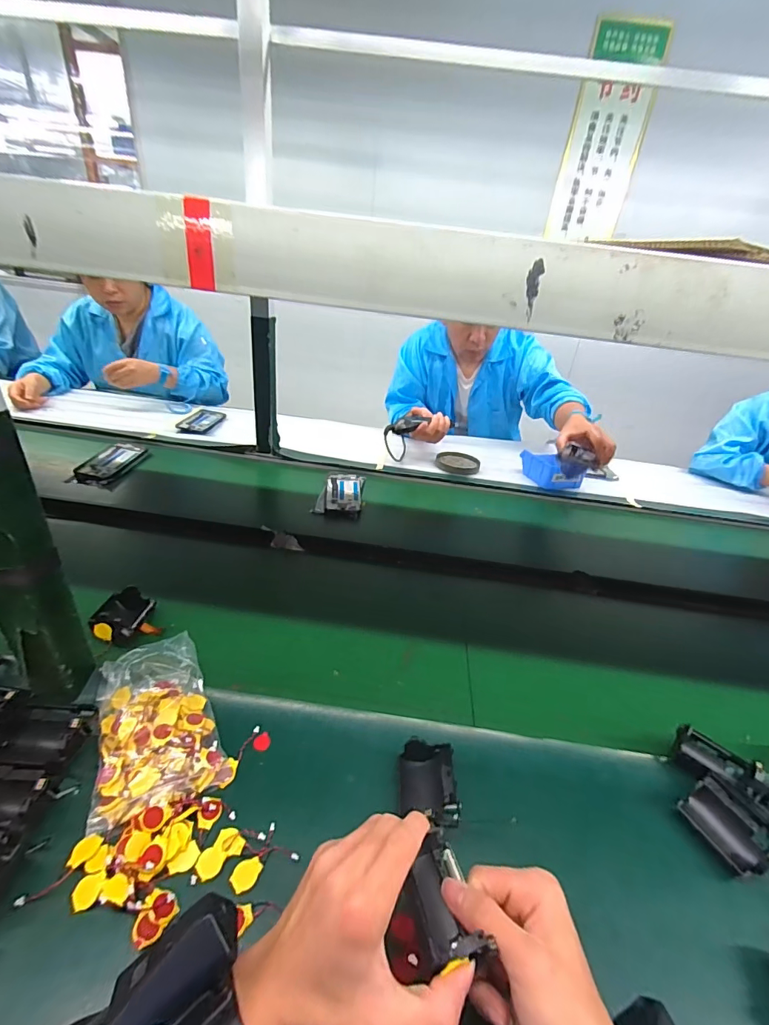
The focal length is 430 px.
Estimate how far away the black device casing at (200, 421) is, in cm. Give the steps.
Endpoints: (175, 428), (226, 414)
Real span ≈ 14.4 cm
Span in pixels = √((226 − 175)² + (428 − 414)²) = 53 px
Depth = focal length × real span ÷ span in pixels = 430 × 14.4 ÷ 53 = 116.8 cm
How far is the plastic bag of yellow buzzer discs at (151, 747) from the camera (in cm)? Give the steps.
Endpoints: (128, 651), (182, 802)
Real span ≈ 15.7 cm
Span in pixels = √((182 − 128)² + (802 − 651)²) = 160 px
Depth = focal length × real span ÷ span in pixels = 430 × 15.7 ÷ 160 = 42.2 cm
